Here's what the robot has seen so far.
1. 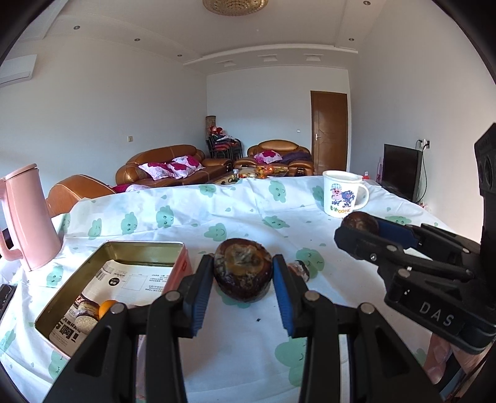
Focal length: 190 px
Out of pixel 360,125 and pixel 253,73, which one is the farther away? Pixel 253,73.
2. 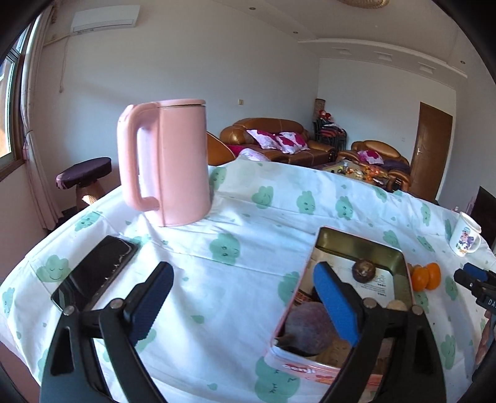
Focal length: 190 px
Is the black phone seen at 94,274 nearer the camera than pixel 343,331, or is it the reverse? Pixel 343,331.
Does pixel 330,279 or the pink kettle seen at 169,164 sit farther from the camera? The pink kettle seen at 169,164.
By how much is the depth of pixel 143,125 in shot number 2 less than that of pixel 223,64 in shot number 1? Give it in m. 3.21 metres.
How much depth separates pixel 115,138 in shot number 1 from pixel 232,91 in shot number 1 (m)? About 1.88 metres.
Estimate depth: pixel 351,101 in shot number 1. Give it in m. About 3.31 metres.
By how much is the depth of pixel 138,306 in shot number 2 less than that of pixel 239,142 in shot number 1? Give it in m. 4.31 metres.
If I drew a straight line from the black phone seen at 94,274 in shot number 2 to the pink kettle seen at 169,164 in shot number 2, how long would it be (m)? About 0.20 metres.
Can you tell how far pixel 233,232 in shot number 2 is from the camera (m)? About 0.31 metres.
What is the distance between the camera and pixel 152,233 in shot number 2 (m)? About 0.29 metres.
